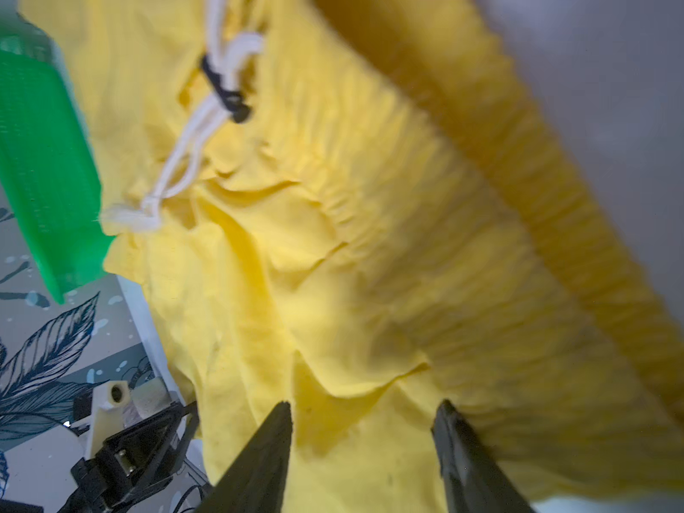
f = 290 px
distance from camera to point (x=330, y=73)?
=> 7.0 centimetres
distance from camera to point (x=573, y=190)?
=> 6.0 centimetres
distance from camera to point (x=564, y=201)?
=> 6.1 centimetres
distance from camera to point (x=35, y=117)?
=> 46.1 centimetres
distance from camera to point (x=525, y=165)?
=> 6.4 centimetres
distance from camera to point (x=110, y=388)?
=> 39.7 centimetres
